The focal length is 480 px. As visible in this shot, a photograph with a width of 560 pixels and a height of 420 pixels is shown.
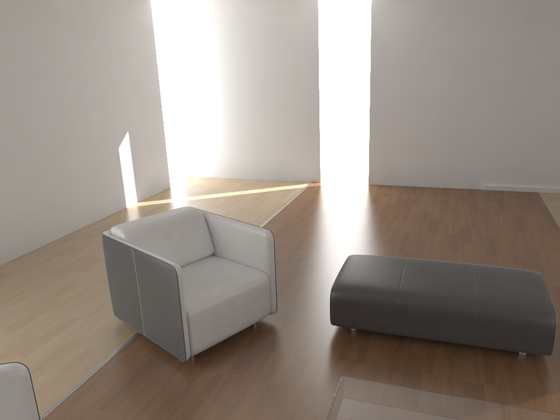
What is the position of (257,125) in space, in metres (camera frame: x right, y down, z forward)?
(-0.33, -1.25, 7.18)

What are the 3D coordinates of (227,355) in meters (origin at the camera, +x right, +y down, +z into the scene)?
(-0.32, 0.89, 2.95)

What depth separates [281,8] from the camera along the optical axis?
658 centimetres

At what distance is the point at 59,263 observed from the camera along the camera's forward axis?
4.47 m

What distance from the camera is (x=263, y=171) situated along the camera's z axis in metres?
7.36

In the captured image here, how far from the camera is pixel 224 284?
3033 millimetres

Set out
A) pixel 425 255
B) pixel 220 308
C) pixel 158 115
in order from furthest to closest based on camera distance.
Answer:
pixel 158 115 → pixel 425 255 → pixel 220 308

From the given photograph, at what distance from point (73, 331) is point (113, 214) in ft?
9.27

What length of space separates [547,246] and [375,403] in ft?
10.4

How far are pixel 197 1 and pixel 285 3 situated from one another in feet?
4.37

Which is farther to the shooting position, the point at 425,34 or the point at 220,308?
the point at 425,34

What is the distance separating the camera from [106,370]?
9.37 feet

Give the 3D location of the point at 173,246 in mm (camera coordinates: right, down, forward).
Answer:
(-728, 252, 3304)

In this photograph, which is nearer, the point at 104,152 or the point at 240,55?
the point at 104,152

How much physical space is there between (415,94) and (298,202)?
2.09m

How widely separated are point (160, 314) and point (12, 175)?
265cm

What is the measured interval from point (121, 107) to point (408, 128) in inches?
146

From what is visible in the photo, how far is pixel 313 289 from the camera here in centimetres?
378

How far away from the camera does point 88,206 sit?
18.2 ft

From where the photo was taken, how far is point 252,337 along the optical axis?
3145mm

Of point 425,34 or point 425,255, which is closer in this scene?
point 425,255

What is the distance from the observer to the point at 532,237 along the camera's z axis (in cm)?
467

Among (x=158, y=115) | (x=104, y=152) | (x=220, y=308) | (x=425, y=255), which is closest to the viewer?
(x=220, y=308)
